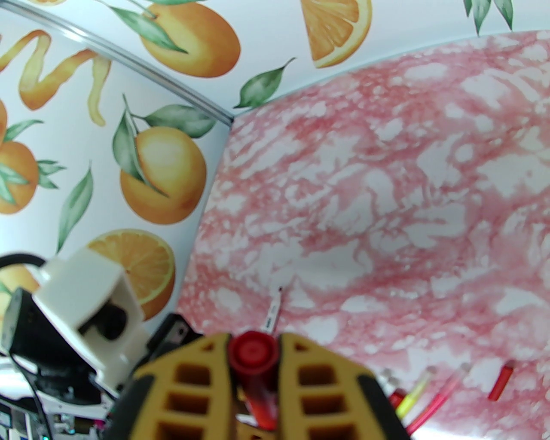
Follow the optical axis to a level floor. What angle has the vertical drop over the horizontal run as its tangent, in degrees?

40

